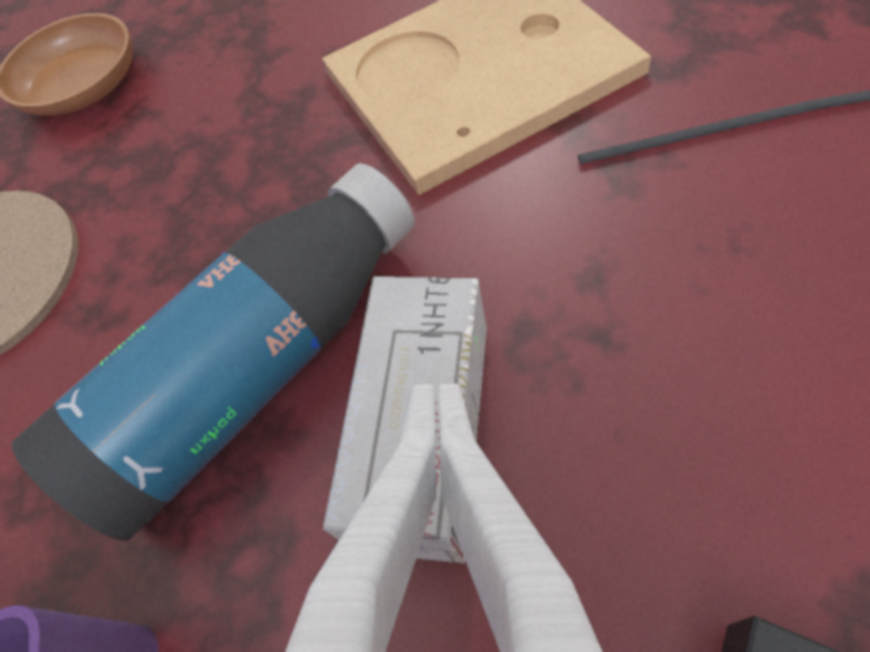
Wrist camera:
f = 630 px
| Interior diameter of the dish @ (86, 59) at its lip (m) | 0.07 |
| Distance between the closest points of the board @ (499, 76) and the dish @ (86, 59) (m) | 0.10 |
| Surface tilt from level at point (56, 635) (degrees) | 90 |
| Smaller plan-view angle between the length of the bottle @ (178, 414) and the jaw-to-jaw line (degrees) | 47 |
